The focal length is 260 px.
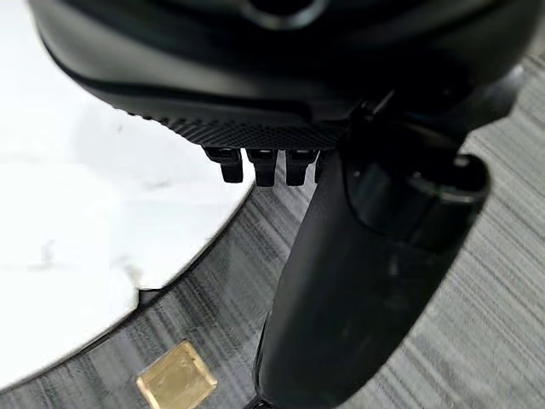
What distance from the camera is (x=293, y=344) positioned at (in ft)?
0.233

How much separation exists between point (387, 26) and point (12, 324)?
1.108 feet

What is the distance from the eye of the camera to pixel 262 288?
631 millimetres

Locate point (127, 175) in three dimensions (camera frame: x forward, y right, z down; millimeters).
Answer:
(284, -176, -44)

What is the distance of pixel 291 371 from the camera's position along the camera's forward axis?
0.074 meters

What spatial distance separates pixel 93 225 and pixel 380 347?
0.976 ft

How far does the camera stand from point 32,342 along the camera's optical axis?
217 mm

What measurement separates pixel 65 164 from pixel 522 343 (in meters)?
0.966

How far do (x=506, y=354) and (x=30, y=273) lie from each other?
2.949 feet

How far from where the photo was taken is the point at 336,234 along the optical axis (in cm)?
5.4

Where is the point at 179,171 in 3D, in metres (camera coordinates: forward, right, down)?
(0.291, -0.121, -0.050)

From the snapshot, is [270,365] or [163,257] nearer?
[270,365]

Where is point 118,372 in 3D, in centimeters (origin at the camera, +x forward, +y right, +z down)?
(54.7, -35.7, 33.2)

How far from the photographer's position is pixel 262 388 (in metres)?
0.089

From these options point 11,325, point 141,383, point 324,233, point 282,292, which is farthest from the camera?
point 141,383

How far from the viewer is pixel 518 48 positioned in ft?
0.138

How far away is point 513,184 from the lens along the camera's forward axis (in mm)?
793

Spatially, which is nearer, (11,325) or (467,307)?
(11,325)

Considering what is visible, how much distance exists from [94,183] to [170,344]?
43.6cm

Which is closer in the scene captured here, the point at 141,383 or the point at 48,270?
the point at 48,270

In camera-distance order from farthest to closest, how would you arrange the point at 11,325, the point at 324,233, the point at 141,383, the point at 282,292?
the point at 141,383 → the point at 11,325 → the point at 282,292 → the point at 324,233

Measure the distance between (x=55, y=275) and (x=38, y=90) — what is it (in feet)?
0.814

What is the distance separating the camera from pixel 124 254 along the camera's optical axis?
0.253m
